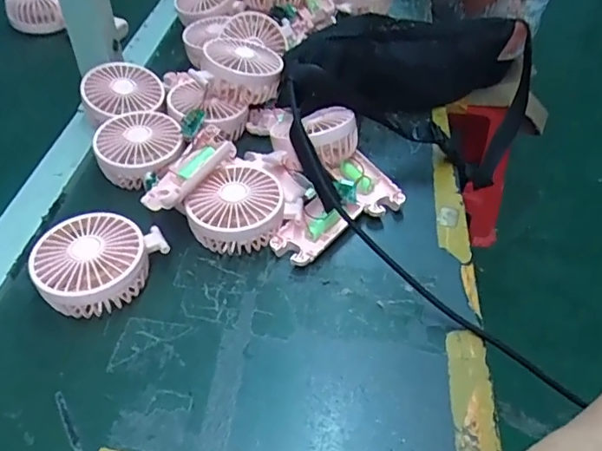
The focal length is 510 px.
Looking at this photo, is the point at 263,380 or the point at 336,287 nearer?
the point at 263,380

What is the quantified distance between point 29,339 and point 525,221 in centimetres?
155.7

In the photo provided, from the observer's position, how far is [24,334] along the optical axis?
16.06 inches

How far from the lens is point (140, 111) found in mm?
553

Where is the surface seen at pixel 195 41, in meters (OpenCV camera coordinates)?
(-0.139, -0.242, 0.675)

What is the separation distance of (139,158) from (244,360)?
236 mm

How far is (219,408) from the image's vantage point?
1.197ft

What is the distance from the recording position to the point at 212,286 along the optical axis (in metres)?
0.442

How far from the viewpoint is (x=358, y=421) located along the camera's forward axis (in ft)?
1.173

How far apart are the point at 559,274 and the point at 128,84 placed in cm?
159.0

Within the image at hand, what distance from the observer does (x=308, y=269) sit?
454 millimetres

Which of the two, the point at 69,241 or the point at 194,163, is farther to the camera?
the point at 194,163

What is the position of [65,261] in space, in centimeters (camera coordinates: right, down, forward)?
(-18.6, 2.8, 40.5)

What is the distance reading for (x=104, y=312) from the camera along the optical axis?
1.361 ft

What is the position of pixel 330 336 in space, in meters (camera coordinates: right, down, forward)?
(0.024, 0.087, 0.406)

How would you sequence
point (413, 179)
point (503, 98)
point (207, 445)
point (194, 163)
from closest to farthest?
point (207, 445)
point (194, 163)
point (413, 179)
point (503, 98)

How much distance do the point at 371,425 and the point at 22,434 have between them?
239mm

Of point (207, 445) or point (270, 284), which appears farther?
point (270, 284)

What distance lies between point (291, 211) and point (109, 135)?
0.205 meters

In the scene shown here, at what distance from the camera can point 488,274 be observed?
1.614m

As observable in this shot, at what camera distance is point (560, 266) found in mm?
1728

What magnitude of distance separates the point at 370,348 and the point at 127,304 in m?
0.202

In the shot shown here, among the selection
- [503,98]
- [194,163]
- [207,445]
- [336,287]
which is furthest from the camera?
[503,98]
